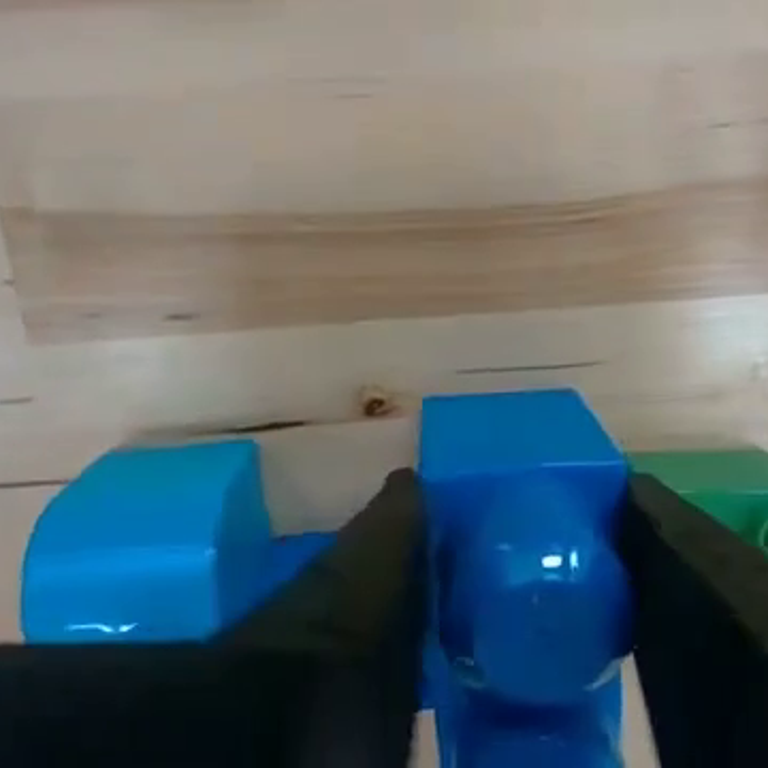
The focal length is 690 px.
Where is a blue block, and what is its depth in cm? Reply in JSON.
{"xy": [150, 540], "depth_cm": 10.8}
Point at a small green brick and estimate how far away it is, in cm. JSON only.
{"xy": [739, 483], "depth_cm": 12.8}
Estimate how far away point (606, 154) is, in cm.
12.6
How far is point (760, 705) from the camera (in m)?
0.06
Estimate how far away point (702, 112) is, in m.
0.12
